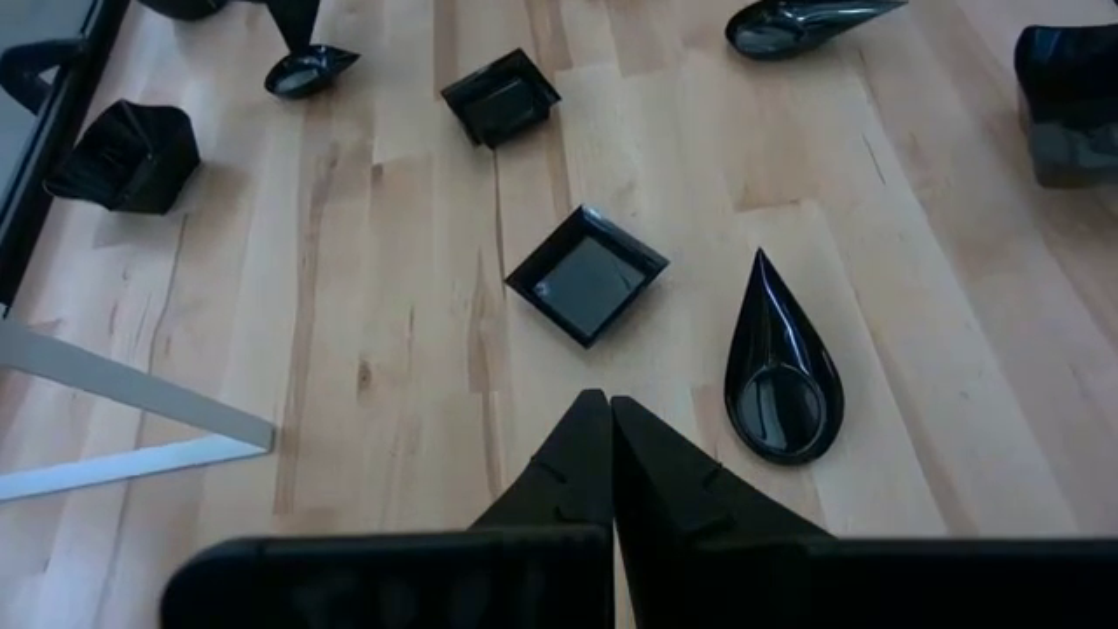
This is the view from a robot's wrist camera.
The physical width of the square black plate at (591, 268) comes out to 0.061 metres.
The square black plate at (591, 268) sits 0.302 metres from the camera.
